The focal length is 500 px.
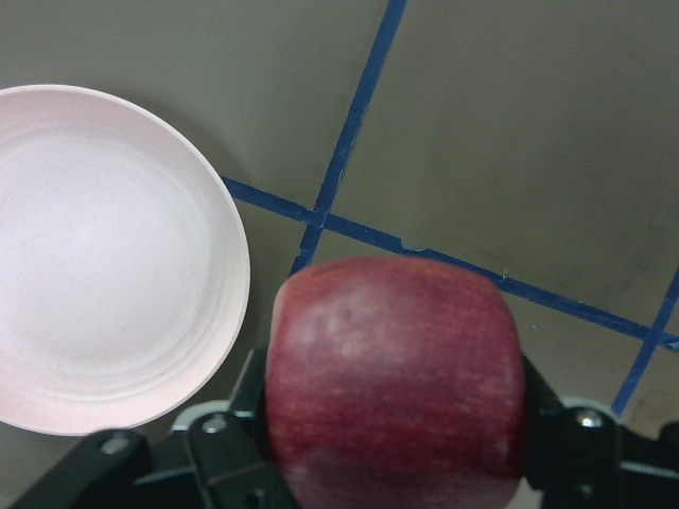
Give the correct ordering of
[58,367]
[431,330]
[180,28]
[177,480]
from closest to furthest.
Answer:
[177,480] < [431,330] < [180,28] < [58,367]

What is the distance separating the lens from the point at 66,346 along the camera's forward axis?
0.301 m

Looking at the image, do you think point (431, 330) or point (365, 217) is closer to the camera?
point (431, 330)

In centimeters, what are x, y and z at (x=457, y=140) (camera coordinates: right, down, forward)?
(6.7, -6.9, 30.3)

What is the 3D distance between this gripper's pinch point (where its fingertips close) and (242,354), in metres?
0.180

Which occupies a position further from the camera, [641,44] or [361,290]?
[641,44]

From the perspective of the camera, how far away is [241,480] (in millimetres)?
81

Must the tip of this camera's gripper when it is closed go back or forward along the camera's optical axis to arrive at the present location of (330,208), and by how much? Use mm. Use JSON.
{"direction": "forward", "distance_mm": 146}

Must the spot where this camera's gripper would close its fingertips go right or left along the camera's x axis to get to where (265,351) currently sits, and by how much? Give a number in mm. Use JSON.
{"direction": "left", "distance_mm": 36}

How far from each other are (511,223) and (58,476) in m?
0.281

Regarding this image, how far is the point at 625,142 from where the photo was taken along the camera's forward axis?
0.313 meters

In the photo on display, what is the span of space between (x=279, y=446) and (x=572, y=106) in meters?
0.277

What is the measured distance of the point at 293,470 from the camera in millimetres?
120

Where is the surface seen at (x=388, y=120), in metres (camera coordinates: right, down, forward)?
(0.024, -0.080, 0.298)

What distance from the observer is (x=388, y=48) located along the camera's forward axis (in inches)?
11.42

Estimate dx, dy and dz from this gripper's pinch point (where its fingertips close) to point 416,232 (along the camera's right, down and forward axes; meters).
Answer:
(0.031, -0.051, 0.153)

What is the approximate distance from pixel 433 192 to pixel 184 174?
14.9 centimetres

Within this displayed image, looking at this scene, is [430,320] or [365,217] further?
[365,217]

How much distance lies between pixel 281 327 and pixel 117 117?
194 millimetres

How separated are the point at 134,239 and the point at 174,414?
4.62 inches

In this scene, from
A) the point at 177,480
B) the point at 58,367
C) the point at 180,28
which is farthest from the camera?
the point at 58,367

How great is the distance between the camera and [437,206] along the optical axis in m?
0.310

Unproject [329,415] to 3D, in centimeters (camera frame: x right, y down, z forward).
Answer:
(-0.4, 3.9, 11.8)

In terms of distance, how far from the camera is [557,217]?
1.044 feet

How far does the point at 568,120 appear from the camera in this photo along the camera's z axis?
0.307 metres

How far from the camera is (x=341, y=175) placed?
0.989 ft
